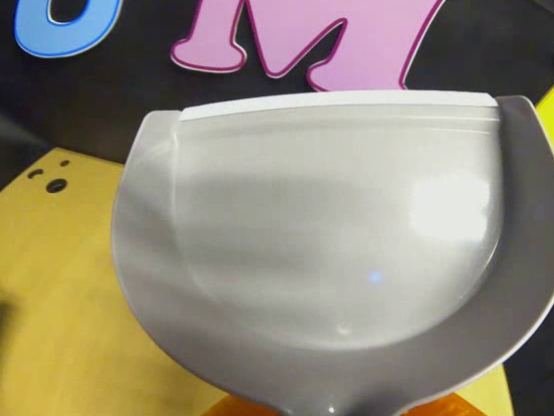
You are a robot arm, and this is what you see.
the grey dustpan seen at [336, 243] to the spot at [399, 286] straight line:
4 centimetres.
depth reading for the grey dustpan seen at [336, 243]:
14 centimetres.
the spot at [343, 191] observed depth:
14 centimetres.
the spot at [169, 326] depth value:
12 centimetres.
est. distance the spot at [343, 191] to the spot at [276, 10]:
33 centimetres.
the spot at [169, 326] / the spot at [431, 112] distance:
16 centimetres.
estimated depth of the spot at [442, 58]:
37 centimetres.
